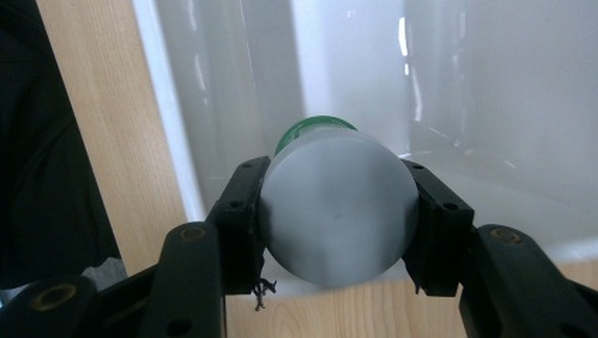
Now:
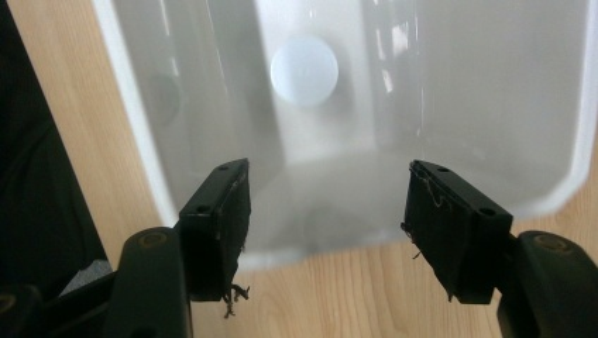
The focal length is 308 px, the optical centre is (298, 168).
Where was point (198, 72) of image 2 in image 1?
[224, 71]
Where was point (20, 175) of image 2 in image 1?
[38, 168]
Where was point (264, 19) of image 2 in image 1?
[297, 17]
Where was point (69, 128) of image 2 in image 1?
[89, 124]
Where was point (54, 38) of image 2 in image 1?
[78, 31]
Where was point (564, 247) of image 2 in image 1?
on the gripper
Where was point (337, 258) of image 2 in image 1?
hidden
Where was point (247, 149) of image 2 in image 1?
[271, 154]
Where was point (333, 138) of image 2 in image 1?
hidden
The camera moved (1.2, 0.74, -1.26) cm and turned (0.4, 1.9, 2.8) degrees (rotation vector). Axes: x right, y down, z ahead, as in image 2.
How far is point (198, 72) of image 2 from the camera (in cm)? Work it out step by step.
Match in image 1: (224, 71)
Lens distortion: small
Corrected for the turn = (224, 71) rotated by (-0.4, -1.9, -2.8) degrees = (209, 77)
Shift in x = 209 - 198 = 11 px
Pixels from centre = 209 - 298 = -89 px
Depth = (focal length * move right - pixels from centre * move ahead) / shift = (308 * 1.2 - (-89) * (-1.26)) / 11 = (369.6 - 112.14) / 11 = 257.46 / 11 = 23.4 cm
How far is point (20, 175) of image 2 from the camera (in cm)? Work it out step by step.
Match in image 1: (38, 168)
Lens distortion: small
Corrected for the turn = (38, 168) rotated by (-0.4, -1.9, -2.8) degrees = (20, 184)
Shift in y = 184 - 175 = 9 px, too small to triangulate
Estimated depth: about 27.8 cm
